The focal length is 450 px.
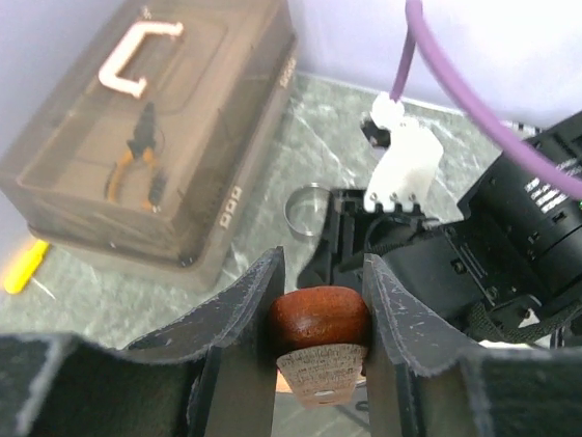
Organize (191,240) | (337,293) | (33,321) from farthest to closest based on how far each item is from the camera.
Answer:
(33,321) > (191,240) > (337,293)

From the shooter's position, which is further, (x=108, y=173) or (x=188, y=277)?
(x=188, y=277)

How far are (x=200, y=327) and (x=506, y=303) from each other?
0.18m

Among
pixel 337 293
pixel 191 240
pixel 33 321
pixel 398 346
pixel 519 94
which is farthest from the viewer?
pixel 519 94

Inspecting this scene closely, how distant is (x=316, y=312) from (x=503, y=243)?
167mm

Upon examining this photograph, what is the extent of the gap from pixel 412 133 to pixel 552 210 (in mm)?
144

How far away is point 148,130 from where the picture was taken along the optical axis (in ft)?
1.64

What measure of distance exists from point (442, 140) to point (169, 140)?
0.45m

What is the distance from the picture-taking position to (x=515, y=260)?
219 millimetres

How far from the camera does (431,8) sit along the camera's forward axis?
662 mm

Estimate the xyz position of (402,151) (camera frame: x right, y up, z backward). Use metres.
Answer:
(0.082, 0.049, -0.319)

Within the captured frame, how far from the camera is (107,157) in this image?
487 millimetres

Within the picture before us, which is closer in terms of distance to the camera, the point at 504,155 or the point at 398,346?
the point at 398,346

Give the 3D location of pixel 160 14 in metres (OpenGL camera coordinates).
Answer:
(-0.166, 0.264, -0.594)

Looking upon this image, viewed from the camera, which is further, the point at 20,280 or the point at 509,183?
the point at 20,280

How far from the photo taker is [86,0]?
0.62 meters

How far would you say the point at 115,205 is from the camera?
46.2 cm

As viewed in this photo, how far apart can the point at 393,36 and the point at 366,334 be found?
29.27 inches

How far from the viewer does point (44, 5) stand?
567 millimetres

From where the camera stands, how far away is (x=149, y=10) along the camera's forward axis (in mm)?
597

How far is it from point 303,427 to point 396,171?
278 mm

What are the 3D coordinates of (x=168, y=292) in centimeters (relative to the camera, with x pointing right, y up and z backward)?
(-16.1, -9.9, -62.6)

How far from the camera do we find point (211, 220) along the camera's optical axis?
53.4 cm
